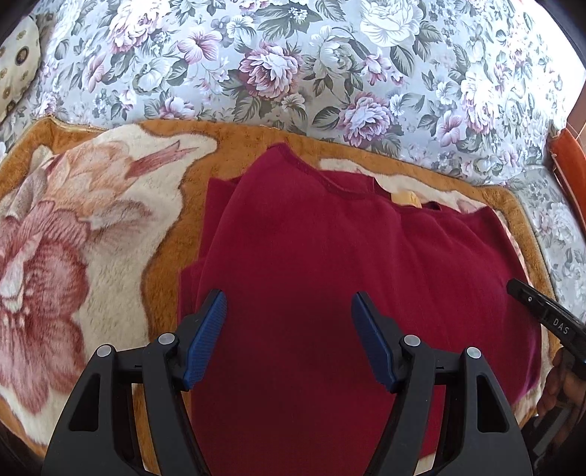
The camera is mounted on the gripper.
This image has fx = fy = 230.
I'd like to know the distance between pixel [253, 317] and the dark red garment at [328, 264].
Roughly 56 millimeters in a straight line.
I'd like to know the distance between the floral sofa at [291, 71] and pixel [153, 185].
Roughly 223 millimeters in a straight line.
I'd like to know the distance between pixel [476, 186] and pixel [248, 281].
Roughly 484 millimeters in a straight line.
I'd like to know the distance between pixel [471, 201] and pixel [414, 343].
Roughly 378 millimeters in a straight line.
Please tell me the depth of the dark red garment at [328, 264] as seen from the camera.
About 141 millimeters from the camera.
